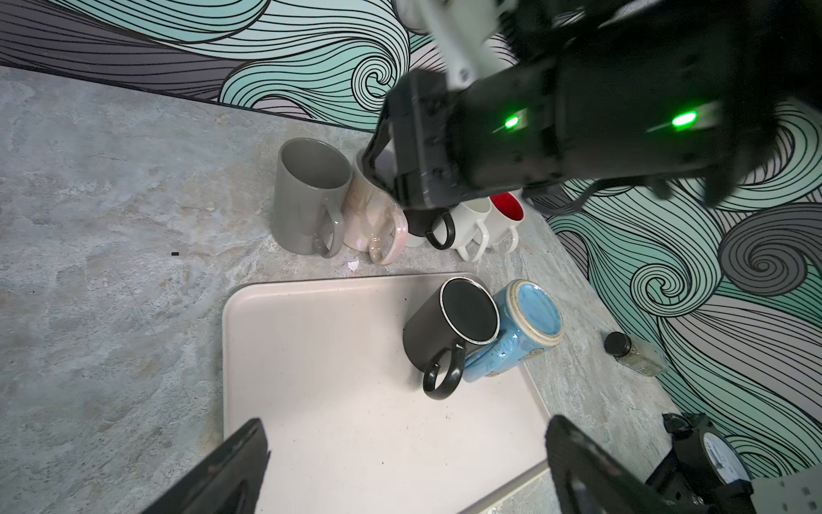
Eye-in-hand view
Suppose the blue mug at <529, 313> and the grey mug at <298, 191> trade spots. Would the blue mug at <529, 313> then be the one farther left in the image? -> yes
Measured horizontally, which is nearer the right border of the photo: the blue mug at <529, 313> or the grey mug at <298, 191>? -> the blue mug
